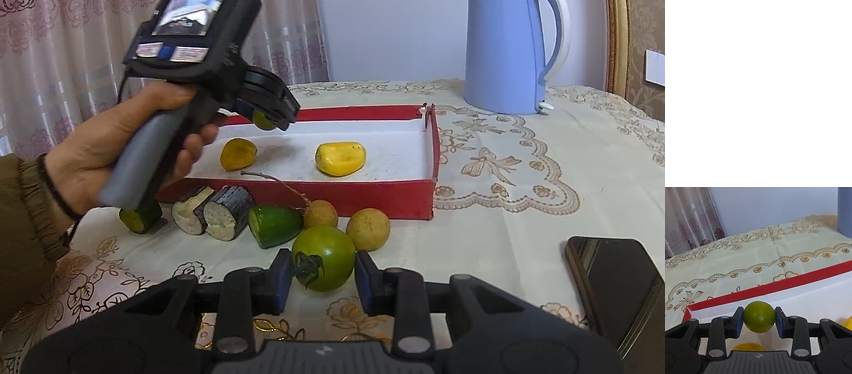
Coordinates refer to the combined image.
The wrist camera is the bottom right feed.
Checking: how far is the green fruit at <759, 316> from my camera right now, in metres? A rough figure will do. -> Maybe 0.13m.
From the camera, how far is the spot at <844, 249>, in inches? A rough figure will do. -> 12in, roughly.
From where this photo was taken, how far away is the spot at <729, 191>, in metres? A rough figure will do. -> Around 0.97m.
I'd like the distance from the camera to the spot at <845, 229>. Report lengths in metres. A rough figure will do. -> 0.34m, roughly.
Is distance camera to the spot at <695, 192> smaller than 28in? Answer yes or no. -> No.
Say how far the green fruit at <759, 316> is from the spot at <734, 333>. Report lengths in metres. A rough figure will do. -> My estimate is 0.04m.
